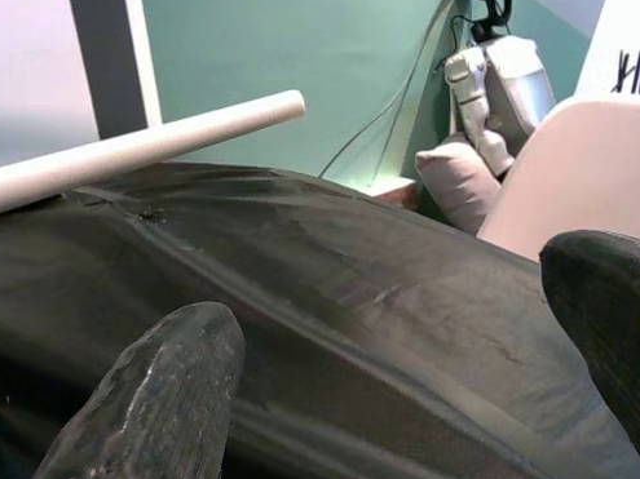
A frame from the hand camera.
In camera coordinates, the spot at [585, 315] has a depth of 8.7 cm.
By my estimate, the spot at [455, 76] is 108.9 cm from the camera.
A string stretched from the spot at [182, 333] to the spot at [585, 315] would measure 6.6 cm.
From the camera's viewpoint, the farther of the spot at [182, 333] and the spot at [488, 88] is the spot at [488, 88].
